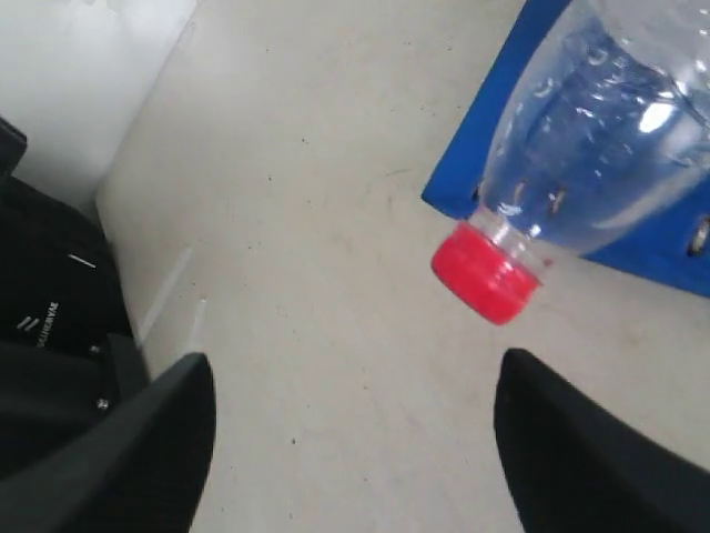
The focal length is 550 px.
Operator: Moving forward 30cm along where it's aimed, does the hand stay short of the binder near 459,177?
Robot: No.
Operator: The cap near 484,272 sits on which side of the fingers, left or right?
Robot: Right.
Operator: Find the depth of the cap near 484,272.
Robot: Roughly 16.4cm.
Operator: What's the planar correction from the current tool axis to the binder near 459,177?
Robot: 5.2cm to the right; 1.2cm up.
Operator: How much up-down offset separates the cap near 484,272 from the TCP's approach line in the tool frame?
Robot: 0.7cm up.
